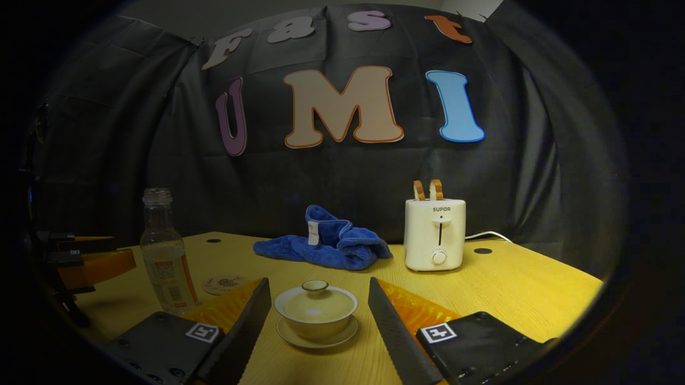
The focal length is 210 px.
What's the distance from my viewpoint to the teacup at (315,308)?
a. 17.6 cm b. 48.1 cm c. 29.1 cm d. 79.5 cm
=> a
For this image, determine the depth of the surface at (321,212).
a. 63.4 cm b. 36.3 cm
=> a
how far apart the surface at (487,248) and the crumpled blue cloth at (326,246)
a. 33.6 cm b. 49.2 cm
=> b
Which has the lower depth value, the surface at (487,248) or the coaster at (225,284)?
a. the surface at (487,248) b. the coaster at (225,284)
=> b
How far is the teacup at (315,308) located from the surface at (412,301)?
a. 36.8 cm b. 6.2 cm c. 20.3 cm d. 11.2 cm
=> d
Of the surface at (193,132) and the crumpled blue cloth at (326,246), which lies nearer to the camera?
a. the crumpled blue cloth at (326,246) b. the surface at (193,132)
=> a
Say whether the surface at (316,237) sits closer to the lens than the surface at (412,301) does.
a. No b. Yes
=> a
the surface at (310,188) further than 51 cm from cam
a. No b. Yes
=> b
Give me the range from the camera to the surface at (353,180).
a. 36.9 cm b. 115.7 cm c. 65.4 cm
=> c
